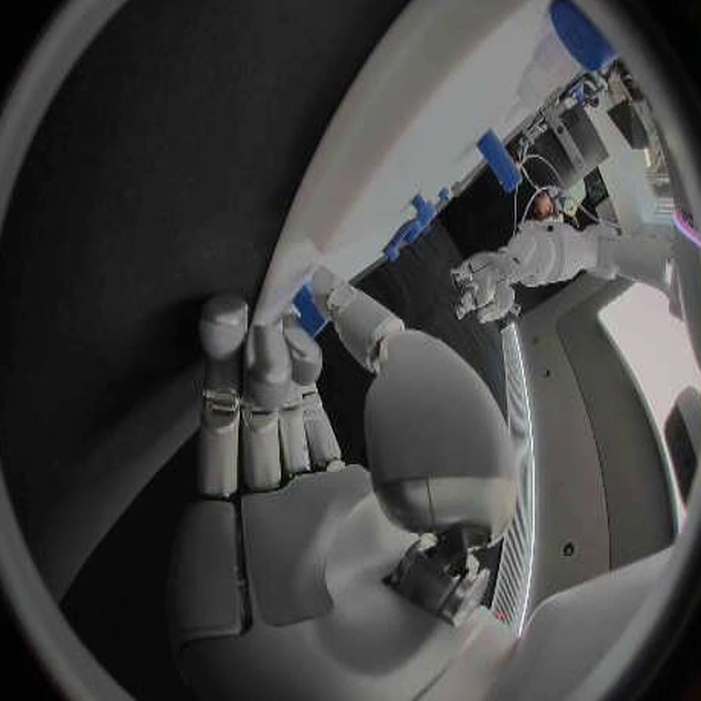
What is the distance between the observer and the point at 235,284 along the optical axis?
0.078m

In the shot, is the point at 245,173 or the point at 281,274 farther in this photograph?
the point at 281,274

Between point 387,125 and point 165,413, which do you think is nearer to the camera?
point 387,125

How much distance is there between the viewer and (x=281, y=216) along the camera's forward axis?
0.224ft

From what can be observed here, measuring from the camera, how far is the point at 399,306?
1.046 meters

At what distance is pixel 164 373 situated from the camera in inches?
2.83

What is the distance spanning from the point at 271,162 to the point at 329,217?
0.081ft

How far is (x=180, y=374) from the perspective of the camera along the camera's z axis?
8.8 centimetres

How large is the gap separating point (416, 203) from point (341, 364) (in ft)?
1.983

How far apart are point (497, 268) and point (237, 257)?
0.416m

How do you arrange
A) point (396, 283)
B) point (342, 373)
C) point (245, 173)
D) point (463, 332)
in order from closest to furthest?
1. point (245, 173)
2. point (342, 373)
3. point (396, 283)
4. point (463, 332)

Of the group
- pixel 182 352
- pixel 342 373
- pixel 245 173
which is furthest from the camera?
pixel 342 373

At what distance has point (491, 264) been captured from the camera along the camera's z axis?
0.324 meters

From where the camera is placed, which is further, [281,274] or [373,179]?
[281,274]

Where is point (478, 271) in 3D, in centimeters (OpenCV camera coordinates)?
(23.9, -11.8, 32.9)

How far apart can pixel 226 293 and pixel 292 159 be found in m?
0.049

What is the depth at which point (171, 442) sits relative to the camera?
0.465 feet

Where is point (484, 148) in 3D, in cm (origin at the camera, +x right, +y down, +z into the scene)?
(9.7, -11.5, 10.1)

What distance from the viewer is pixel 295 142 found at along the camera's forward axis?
1.77 inches

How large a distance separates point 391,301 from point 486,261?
69.3 centimetres

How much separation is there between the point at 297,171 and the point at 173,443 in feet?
0.720

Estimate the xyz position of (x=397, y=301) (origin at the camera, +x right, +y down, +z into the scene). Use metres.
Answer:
(0.250, -0.207, 1.054)

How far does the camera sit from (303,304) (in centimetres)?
13.7
